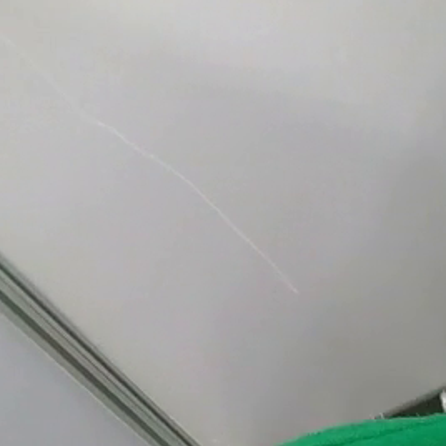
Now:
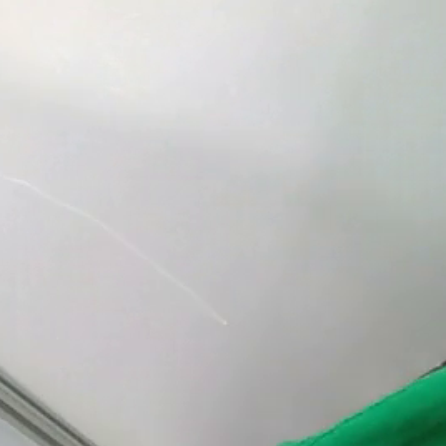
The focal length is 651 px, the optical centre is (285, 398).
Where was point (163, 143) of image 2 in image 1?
[258, 94]
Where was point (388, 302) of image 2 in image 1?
out of view
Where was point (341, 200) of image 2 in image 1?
[437, 174]
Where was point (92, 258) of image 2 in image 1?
[167, 209]
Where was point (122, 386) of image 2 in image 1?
[180, 343]
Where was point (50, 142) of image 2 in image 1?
[138, 81]
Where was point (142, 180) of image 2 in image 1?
[230, 132]
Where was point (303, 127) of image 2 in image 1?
[410, 91]
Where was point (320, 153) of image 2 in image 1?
[423, 122]
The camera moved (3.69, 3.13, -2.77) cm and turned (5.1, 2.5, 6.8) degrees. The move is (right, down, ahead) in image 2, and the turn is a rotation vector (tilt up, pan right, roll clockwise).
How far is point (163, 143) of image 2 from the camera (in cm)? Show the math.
Match in image 1: (258, 94)
Lens distortion: small
Without the rotation = (258, 94) rotated by (-5.1, -2.5, -6.8) degrees = (200, 168)
Disparity in x = 200 - 163 = 37 px
Pixels from centre = 200 - 285 = -85 px
Depth = (focal length · move right - pixels from centre · move ahead) / disparity = (651 · 3.69 - (-85) · (-2.77)) / 37 = (2402.19 - 235.45) / 37 = 2166.74 / 37 = 58.6 cm
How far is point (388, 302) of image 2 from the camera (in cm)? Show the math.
Match in image 1: out of view, so can't triangulate
Depth ≈ 75.7 cm
